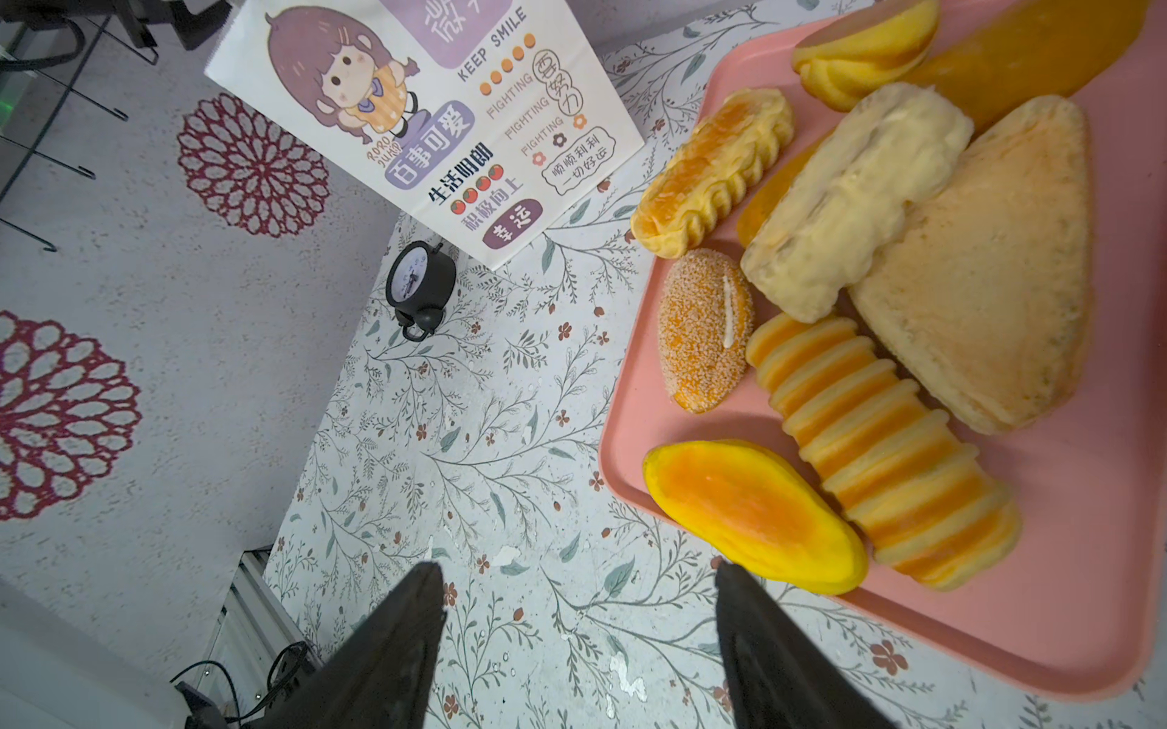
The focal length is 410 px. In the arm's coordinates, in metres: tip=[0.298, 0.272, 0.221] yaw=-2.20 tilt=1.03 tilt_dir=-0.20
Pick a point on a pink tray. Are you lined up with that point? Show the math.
Pink tray: pixel (1041, 618)
Spot straight below the gripper: (764, 563)
Offset right in the image ≈ 0.114 m
Offset up in the image ≈ -0.019 m
Image right, in the arm's axes = (cos(yaw), sin(yaw)) = (cos(-2.20), sin(-2.20)) = (-0.589, -0.808)
Image up, in the arm's axes = (-sin(yaw), cos(yaw)) = (0.808, -0.589)
Move = offset right × image right + offset up × image up = 0.114 × (-0.589, -0.808) + (-0.019) × (0.808, -0.589) = (-0.082, -0.081) m
New position = tip + move = (0.298, 0.272) + (-0.082, -0.081) = (0.216, 0.191) m
Length of the move = √((-0.082)² + (-0.081)²) = 0.115 m
Lined up (within 0.02 m)? 0.115 ≥ 0.02, so no
